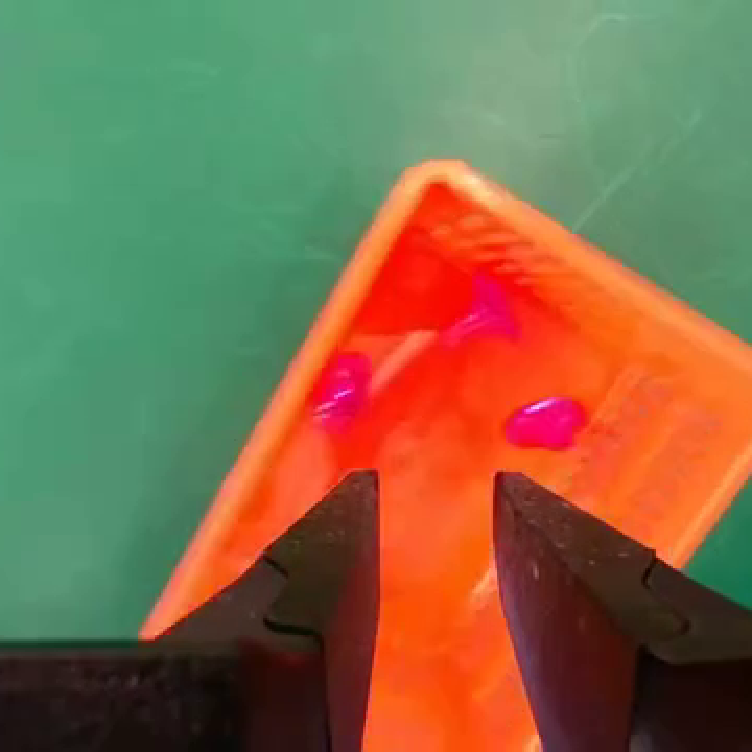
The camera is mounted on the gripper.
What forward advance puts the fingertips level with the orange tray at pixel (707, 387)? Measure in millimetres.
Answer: approximately 74 millimetres
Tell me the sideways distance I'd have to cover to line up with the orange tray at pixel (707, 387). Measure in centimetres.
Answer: right 7.8 centimetres
